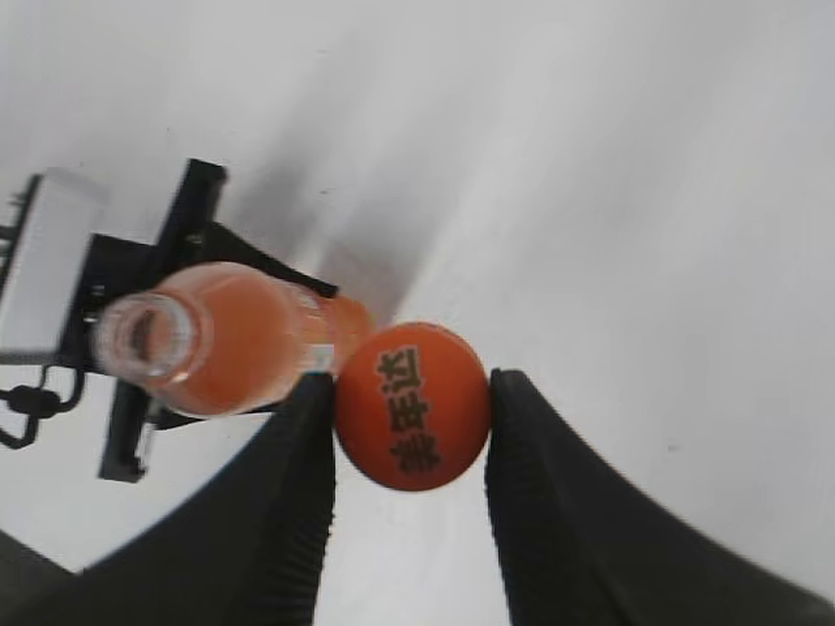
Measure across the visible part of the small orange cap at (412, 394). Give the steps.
Physical size ≈ 3.0 cm
Opposite edges: (412, 322), (412, 491)
Apparent size = 491 - 322 = 169 px
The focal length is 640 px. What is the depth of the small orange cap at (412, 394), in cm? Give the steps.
Depth = focal length × physical size / apparent size = 640 × 3.0 / 169 = 11.4 cm
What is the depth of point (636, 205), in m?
0.404
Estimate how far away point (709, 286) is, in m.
0.394
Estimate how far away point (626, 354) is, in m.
0.397
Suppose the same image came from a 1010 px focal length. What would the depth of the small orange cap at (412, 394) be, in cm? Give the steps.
Depth = focal length × physical size / apparent size = 1010 × 3.0 / 169 = 17.9 cm
